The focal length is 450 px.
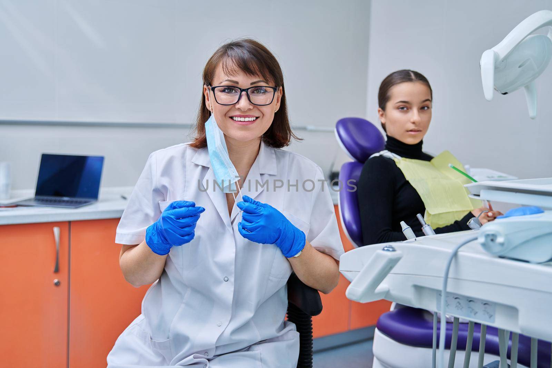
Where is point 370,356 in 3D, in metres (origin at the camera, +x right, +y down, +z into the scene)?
(0.51, 0.93, 2.40)

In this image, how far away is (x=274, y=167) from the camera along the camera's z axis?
1286mm

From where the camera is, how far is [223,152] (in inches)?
46.6

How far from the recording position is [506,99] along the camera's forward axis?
87.7 inches

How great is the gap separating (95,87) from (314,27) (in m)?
1.40

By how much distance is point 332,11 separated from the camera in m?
2.90

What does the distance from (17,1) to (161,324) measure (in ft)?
5.40

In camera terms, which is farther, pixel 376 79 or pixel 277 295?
pixel 376 79

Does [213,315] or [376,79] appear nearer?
[213,315]

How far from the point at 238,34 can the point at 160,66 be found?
515 millimetres

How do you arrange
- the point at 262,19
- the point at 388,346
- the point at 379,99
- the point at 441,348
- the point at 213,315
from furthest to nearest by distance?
the point at 262,19
the point at 379,99
the point at 388,346
the point at 213,315
the point at 441,348

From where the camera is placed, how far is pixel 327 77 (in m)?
2.89

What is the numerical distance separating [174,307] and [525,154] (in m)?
1.84

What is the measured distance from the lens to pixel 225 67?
1.16m

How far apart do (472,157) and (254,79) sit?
1677mm

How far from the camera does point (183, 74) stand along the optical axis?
2367mm

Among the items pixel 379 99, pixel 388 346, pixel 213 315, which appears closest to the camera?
pixel 213 315

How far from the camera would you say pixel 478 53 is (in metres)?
2.37

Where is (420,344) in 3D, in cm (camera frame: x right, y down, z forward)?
(44, 49, 137)

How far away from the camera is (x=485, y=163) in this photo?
7.68 feet

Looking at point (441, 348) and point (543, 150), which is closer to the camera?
point (441, 348)

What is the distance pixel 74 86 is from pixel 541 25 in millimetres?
1896

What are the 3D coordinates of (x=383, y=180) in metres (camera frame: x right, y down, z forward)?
(0.40, -0.01, 1.68)
